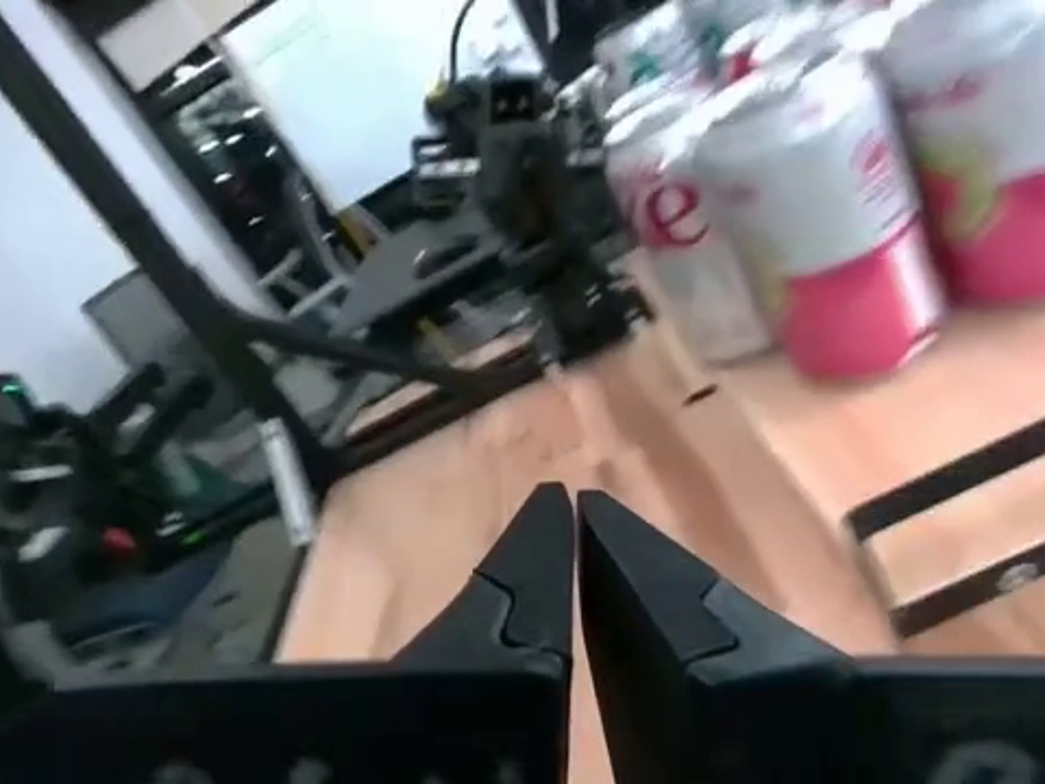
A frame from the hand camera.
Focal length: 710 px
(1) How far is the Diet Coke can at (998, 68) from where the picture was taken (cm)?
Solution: About 22.9 cm.
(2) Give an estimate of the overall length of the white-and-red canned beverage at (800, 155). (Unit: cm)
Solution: Around 12.4 cm long.
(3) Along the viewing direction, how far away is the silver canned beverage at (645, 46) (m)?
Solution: I'd say 0.392 m.
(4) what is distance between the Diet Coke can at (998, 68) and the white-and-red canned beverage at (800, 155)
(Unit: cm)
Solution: Roughly 6.5 cm.
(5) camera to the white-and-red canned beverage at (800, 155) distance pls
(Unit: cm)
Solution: Close to 24.5 cm.
